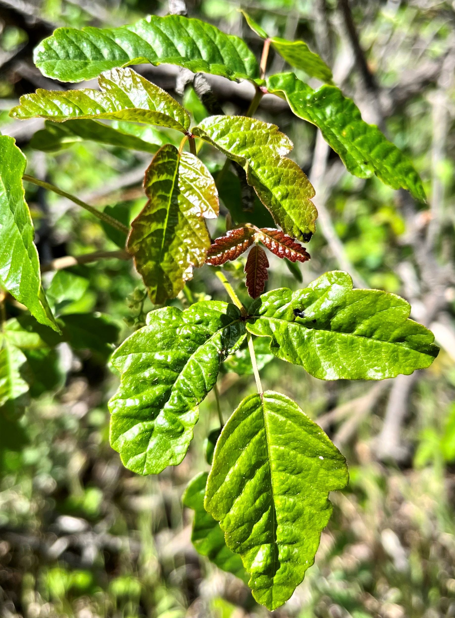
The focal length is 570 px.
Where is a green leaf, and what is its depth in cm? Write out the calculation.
Pixel: (145, 48)
Edge pixels: (36, 50), (249, 50)
Size in the image = 249 - 36 = 213 px
Physical size ≈ 5.7 cm
Depth = focal length × physical size / size in the image = 570 × 5.7 / 213 = 15.3 cm
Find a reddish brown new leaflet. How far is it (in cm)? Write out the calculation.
Pixel: (256, 271)
Edge pixels: (255, 298), (258, 245)
Size in the image = √((258 - 255)² + (298 - 245)²) = 53 px
Physical size ≈ 1.4 cm
Depth = focal length × physical size / size in the image = 570 × 1.4 / 53 = 15.1 cm
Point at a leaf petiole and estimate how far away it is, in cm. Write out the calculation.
Pixel: (79, 203)
Edge pixels: (25, 173), (128, 230)
Size in the image = √((128 - 25)² + (230 - 173)²) = 118 px
Physical size ≈ 3.6 cm
Depth = focal length × physical size / size in the image = 570 × 3.6 / 118 = 17.4 cm
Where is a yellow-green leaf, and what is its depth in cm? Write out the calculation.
Pixel: (272, 491)
Edge pixels: (272, 392), (272, 609)
Size in the image = 609 - 392 = 217 px
Physical size ≈ 5.0 cm
Depth = focal length × physical size / size in the image = 570 × 5.0 / 217 = 13.1 cm
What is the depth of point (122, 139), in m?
0.189
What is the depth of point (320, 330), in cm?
14.2
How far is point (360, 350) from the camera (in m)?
0.138
